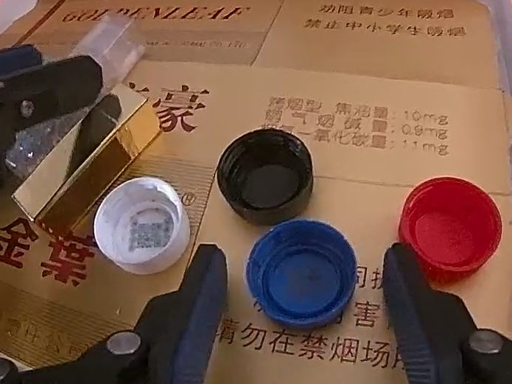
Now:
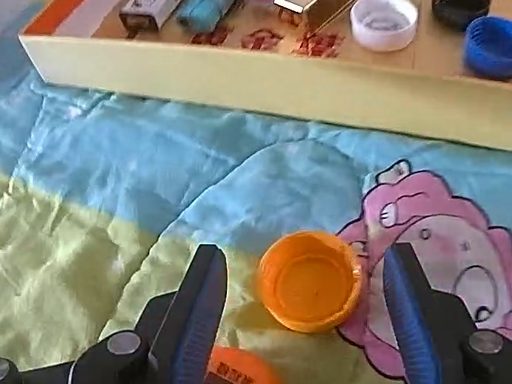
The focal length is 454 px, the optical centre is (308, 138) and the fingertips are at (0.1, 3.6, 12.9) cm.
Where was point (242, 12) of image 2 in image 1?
[0, 192]
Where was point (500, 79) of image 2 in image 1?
[303, 334]
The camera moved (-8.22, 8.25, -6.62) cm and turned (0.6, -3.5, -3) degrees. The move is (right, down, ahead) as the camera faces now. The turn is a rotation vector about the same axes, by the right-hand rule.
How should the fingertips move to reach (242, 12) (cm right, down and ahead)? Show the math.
Match in image 1: (0, 192)
Lens distortion: too large to triangulate
Estimated depth ≈ 23.4 cm
Right of the camera ≈ -3.6 cm
Down from the camera ≈ -6.8 cm
Offset = (right, down, depth) - fingertips = (-3.6, -6.8, 23.4) - (0.1, 3.6, 12.9) = (-3.7, -10.4, 10.5) cm
Between the fingers? no
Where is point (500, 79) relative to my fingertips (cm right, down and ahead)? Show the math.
Match in image 1: (303, 334)
Lens distortion: large, but it has little effect on this depth
With the camera's turn undone = (303, 334) rotated by (-0.6, 3.5, 3) degrees = (320, 340)
Shift in y = 340 - 79 = 261 px
Pixels from centre = 340 - 138 = 202 px
Depth = (focal length * move down - pixels from centre * move ahead) / shift = (454 * 8.25 - 202 * (-6.62)) / 261 = (3745.5 - (-1337.24)) / 261 = 5082.74 / 261 = 19.5 cm
Right of the camera ≈ 8.9 cm
Down from the camera ≈ -2.7 cm
Offset = (right, down, depth) - fingertips = (8.9, -2.7, 19.5) - (0.1, 3.6, 12.9) = (8.8, -6.3, 6.6) cm
Between the fingers? no
